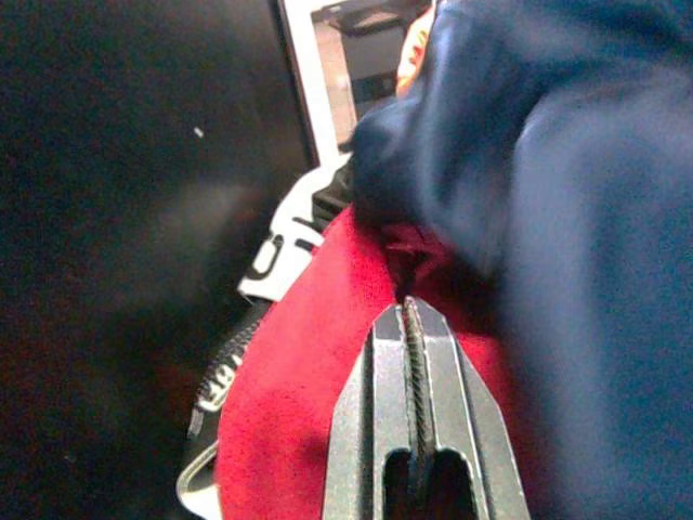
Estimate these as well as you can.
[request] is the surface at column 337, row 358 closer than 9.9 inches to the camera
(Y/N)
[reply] Y
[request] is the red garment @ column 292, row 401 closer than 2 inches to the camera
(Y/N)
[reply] N
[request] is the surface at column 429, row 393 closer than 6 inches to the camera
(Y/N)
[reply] Y
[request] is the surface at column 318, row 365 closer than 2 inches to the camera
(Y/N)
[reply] N
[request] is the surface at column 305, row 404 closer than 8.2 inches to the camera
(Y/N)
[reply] Y
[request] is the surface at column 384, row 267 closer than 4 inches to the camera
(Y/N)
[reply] N
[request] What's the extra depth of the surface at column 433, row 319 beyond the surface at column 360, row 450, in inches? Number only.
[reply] 0.9
